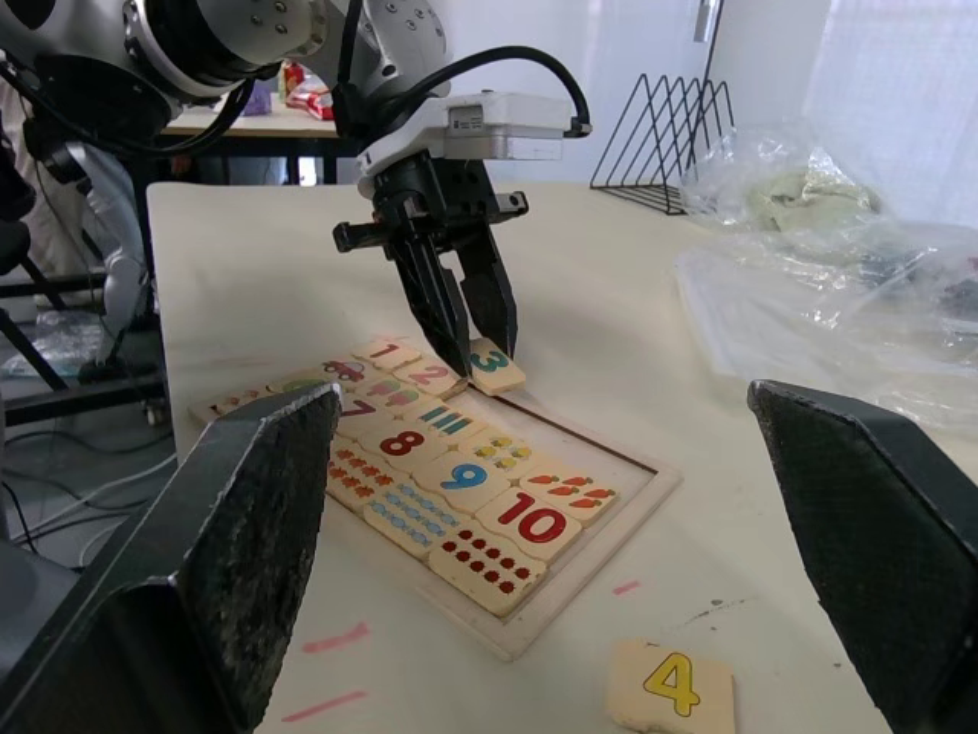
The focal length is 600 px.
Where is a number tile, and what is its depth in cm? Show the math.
Location: (514, 516)
Edges: (492, 501), (567, 546)
Size in pixels = sqrt((567 - 492)^2 + (546 - 501)^2) = 87 px
Real size: about 3.5 cm
Distance = focal length * real size / size in pixels = 600 * 3.5 / 87 = 24.1 cm
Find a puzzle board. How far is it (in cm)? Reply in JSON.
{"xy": [561, 566], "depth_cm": 21.8}
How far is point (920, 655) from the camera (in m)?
0.064
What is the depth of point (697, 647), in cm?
19.3
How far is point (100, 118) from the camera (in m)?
0.325
